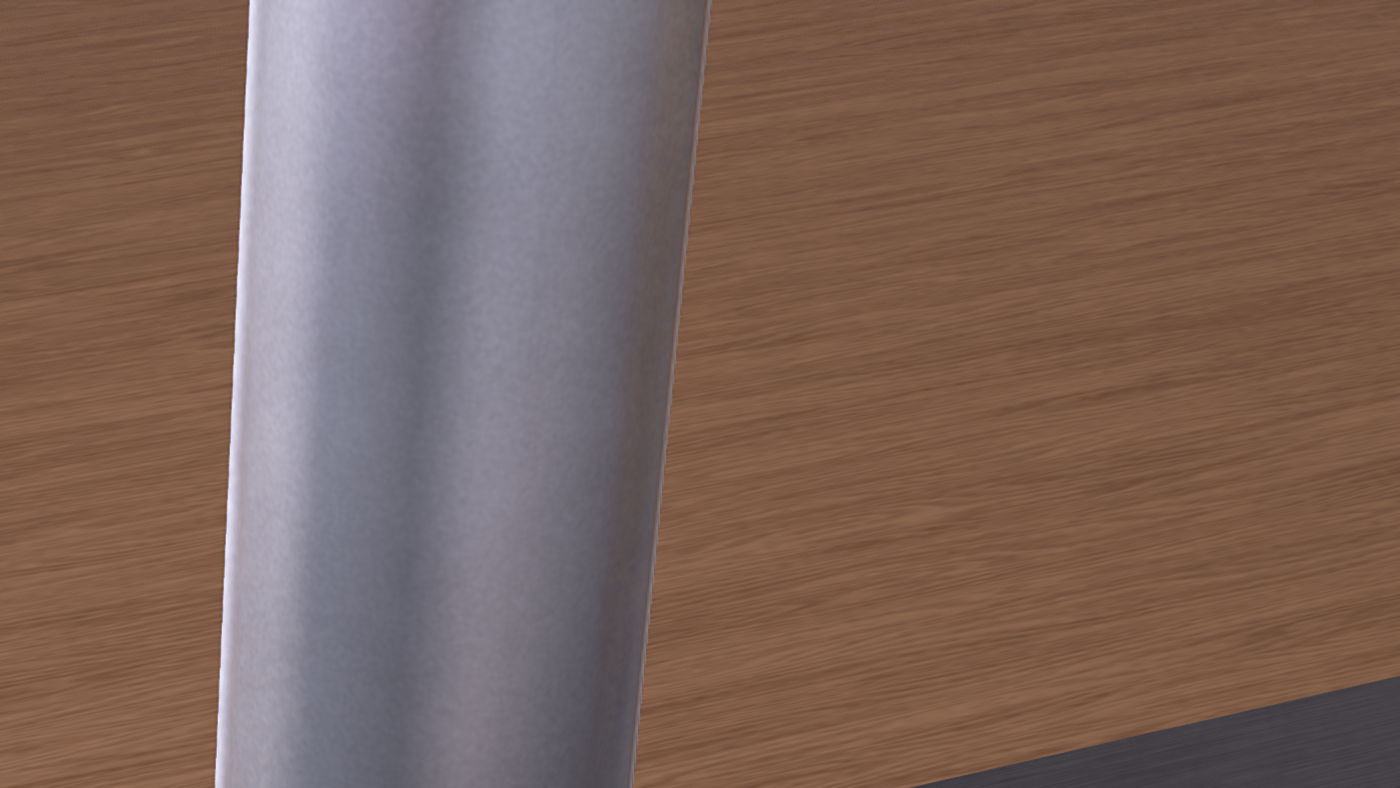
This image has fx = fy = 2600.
The point at 154,581 is how far from the camera?
(1) 14 feet (2) 25 feet (3) 7 feet

(3)

depth of the point at 352,649
Round it.

1 foot.

What is the depth value of the point at 644,768?
(1) 6 feet (2) 12 feet

(1)

Depth estimate for the point at 850,633, please.
(1) 15 feet (2) 7 feet (3) 3 feet (4) 2 feet

(2)

What depth would a depth sensor at the camera report for the point at 1213,47?
(1) 5 feet (2) 11 feet

(2)

